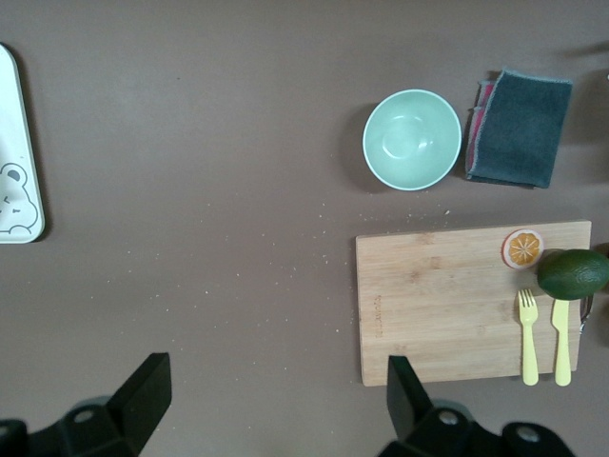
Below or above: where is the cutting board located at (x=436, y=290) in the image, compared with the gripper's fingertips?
above
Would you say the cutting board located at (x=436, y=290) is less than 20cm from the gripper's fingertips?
no
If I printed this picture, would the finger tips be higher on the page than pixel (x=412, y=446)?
yes
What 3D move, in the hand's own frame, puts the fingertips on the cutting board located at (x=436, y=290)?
20.0cm right, 7.0cm down, 35.7cm forward
